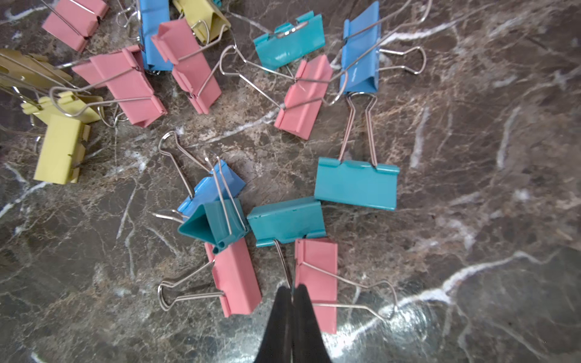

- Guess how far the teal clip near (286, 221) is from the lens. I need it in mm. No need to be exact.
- 138 millimeters.
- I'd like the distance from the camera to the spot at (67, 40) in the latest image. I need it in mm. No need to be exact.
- 189 millimeters.
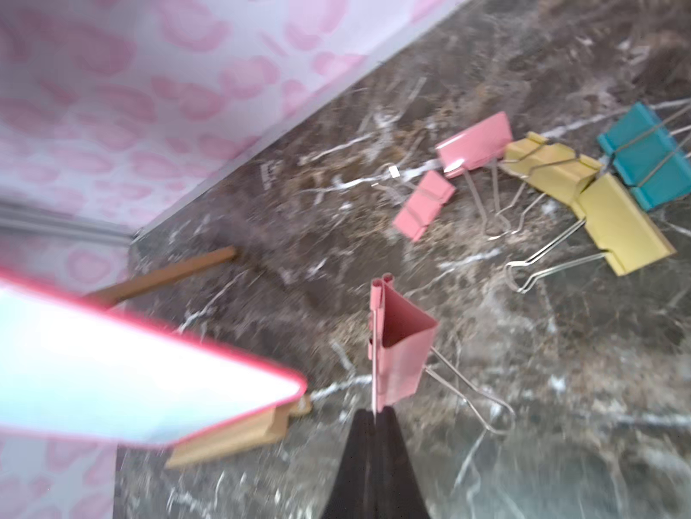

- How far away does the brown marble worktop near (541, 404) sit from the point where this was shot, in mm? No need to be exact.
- 176 millimeters.
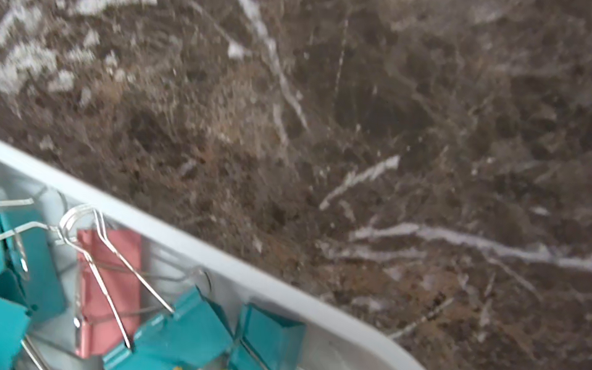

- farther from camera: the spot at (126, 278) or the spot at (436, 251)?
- The spot at (436, 251).
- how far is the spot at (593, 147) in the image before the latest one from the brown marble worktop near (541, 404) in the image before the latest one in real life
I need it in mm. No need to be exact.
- 157 millimeters.
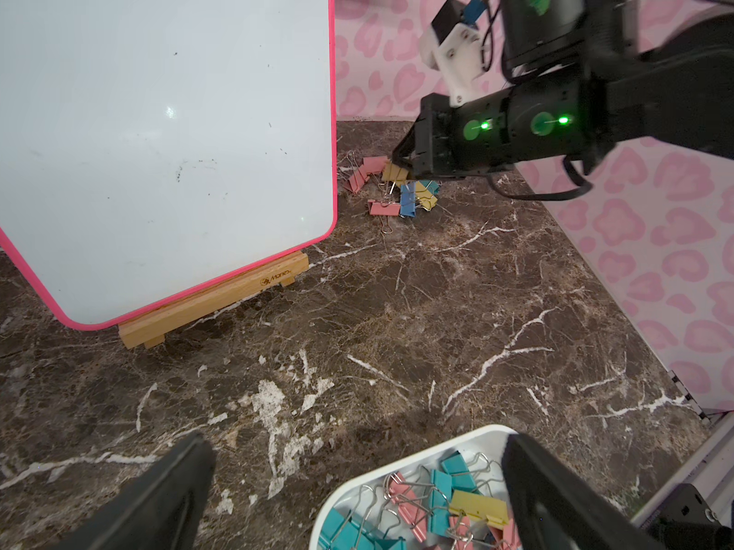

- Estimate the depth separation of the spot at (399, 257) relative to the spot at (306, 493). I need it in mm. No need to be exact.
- 178 millimeters.
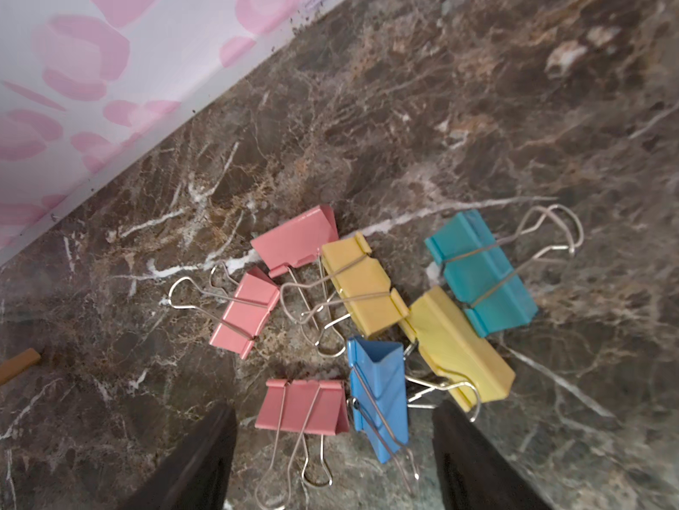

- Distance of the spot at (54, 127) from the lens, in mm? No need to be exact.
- 244 millimeters.
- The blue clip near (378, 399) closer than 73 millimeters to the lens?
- No.
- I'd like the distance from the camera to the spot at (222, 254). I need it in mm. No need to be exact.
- 208 millimeters.
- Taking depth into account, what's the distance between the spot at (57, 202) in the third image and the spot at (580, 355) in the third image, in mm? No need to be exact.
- 221 millimeters.
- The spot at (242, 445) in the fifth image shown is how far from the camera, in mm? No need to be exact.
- 192 millimeters.
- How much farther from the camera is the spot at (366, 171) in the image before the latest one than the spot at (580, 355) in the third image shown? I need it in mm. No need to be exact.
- 341 millimeters.
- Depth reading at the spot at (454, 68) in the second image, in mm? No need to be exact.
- 242 millimeters.
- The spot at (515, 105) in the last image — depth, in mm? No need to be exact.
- 145 millimeters.
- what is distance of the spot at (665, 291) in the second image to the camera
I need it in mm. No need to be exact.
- 146 millimeters.
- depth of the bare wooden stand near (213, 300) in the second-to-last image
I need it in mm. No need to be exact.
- 302 millimeters.
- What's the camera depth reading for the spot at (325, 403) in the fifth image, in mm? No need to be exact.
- 159 millimeters.
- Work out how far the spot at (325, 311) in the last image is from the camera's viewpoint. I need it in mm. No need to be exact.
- 176 millimeters.
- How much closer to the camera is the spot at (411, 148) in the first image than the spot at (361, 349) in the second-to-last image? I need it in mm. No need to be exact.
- 242 millimeters.
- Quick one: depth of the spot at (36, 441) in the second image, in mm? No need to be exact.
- 562 millimeters.
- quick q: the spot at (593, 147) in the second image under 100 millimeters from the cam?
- No.
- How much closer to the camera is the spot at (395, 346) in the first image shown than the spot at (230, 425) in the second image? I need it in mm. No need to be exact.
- 157 millimeters.
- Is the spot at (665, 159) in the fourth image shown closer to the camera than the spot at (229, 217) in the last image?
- No.
